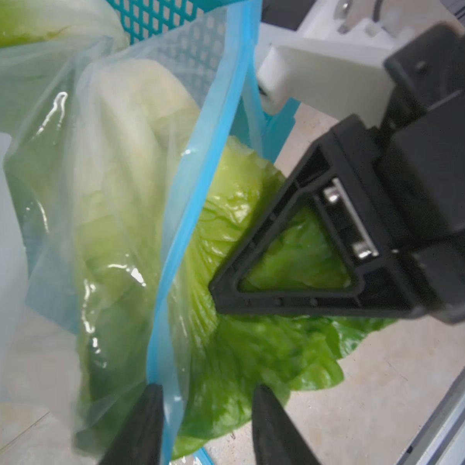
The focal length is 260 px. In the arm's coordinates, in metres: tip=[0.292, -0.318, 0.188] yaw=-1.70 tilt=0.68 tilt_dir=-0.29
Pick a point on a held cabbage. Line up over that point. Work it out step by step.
Held cabbage: pixel (238, 346)
Going straight down, the gripper lands at: (195, 378)
Offset right in the picture ≈ 0.018 m
Offset up in the picture ≈ 0.012 m
Picture right, in the arm's axes = (cos(yaw), sin(yaw)) = (cos(-1.70), sin(-1.70)) = (-0.129, -0.992)
Picture up, in the arm's axes = (-sin(yaw), cos(yaw)) = (0.992, -0.129)
Move = offset right * picture right + offset up * picture up = 0.018 * (-0.129, -0.992) + 0.012 * (0.992, -0.129) = (0.010, -0.019) m
New position = tip + move = (0.292, -0.318) + (0.010, -0.019) = (0.302, -0.337) m
Length of the move = sqrt(0.010^2 + (-0.019)^2) = 0.021 m
Already lined up (within 0.02 m)? 0.021 >= 0.02, so no
